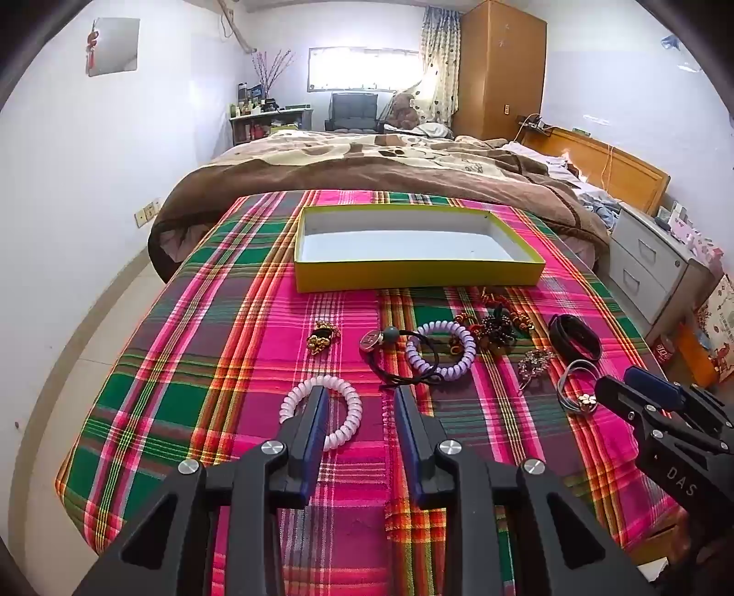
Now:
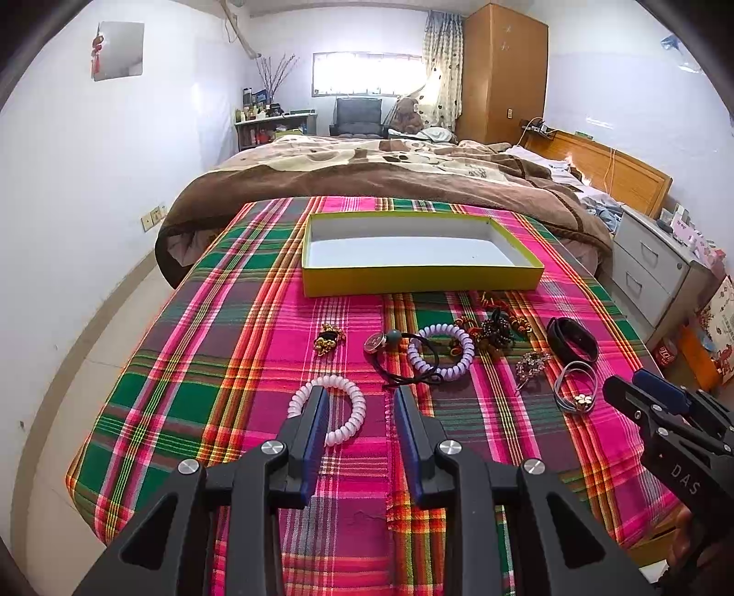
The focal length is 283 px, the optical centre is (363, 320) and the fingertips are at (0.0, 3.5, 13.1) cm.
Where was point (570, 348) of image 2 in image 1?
[573, 346]
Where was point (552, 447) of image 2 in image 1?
[556, 449]
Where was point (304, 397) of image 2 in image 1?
[297, 399]
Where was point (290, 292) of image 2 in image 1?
[283, 288]
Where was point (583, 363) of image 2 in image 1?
[586, 361]
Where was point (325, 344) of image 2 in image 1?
[318, 342]
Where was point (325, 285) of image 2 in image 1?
[319, 280]
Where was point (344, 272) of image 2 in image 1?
[338, 266]
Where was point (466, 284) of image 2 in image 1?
[466, 280]
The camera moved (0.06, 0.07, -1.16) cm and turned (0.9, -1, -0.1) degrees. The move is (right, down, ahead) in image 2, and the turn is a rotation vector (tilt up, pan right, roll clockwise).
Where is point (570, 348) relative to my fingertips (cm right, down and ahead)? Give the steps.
In image 1: (573, 346)
Lens distortion: too large to triangulate
Depth ≈ 21.3 cm
Right of the camera ≈ 19.5 cm
Down from the camera ≈ 2.6 cm
From the fingertips = (right, down, depth) − fingertips = (19.5, 2.6, 21.3) − (0.0, 3.5, 13.1) = (19.5, -0.9, 8.2) cm
Between the fingers? no
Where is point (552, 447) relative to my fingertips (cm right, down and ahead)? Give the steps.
In image 1: (556, 449)
Lens distortion: too large to triangulate
Depth ≈ 15.8 cm
Right of the camera ≈ 13.9 cm
Down from the camera ≈ 9.3 cm
From the fingertips = (right, down, depth) − fingertips = (13.9, 9.3, 15.8) − (0.0, 3.5, 13.1) = (13.9, 5.8, 2.7) cm
Between the fingers? no
